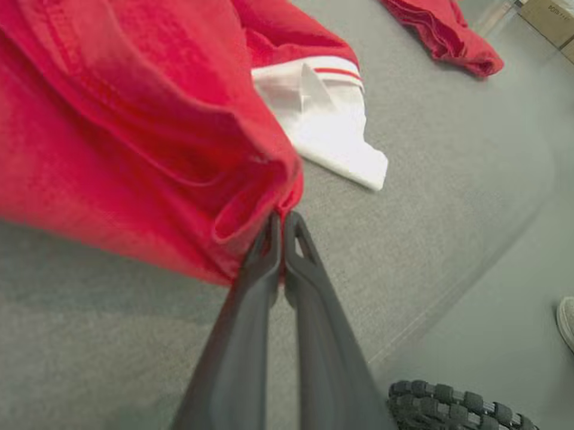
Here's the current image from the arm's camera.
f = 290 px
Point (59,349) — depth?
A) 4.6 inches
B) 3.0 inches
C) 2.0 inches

A) 4.6 inches

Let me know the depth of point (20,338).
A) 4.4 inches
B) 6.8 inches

A) 4.4 inches

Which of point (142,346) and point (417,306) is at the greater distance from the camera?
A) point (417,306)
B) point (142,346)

A) point (417,306)

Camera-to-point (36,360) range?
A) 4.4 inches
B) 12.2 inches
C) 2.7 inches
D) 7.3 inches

A) 4.4 inches

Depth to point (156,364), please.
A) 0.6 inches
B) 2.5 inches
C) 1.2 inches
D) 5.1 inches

D) 5.1 inches

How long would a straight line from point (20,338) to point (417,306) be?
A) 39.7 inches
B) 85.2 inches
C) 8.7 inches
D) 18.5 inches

C) 8.7 inches

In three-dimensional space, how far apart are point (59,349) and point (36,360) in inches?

0.3 inches

